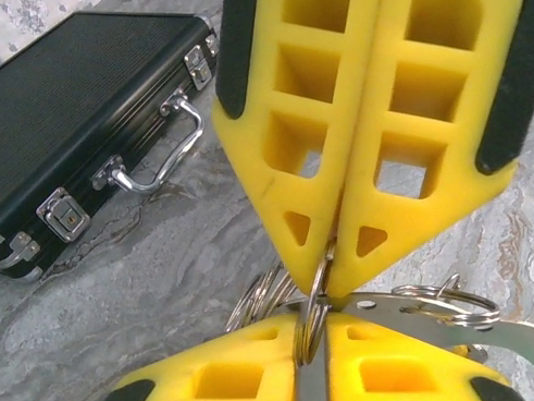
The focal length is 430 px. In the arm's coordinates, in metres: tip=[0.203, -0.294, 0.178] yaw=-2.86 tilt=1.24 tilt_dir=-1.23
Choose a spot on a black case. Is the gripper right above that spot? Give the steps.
Black case: at (86, 98)
Going straight down, the gripper lands at: (309, 337)
Error right in the picture ~ -0.214 m
Error up in the picture ~ 0.269 m
Picture right, in the arm's axes = (cos(yaw), sin(yaw)) = (cos(-2.86), sin(-2.86)) = (-0.961, -0.278)
Picture up, in the arm's axes = (-sin(yaw), cos(yaw)) = (0.278, -0.961)
Move = error right * picture right + error up * picture up = -0.214 * (-0.961, -0.278) + 0.269 * (0.278, -0.961) = (0.280, -0.199) m
New position = tip + move = (0.203, -0.294) + (0.280, -0.199) = (0.483, -0.493) m
Distance to move = sqrt(0.280**2 + (-0.199)**2) = 0.344 m
Lined up (within 0.02 m)? 0.344 >= 0.02, so no
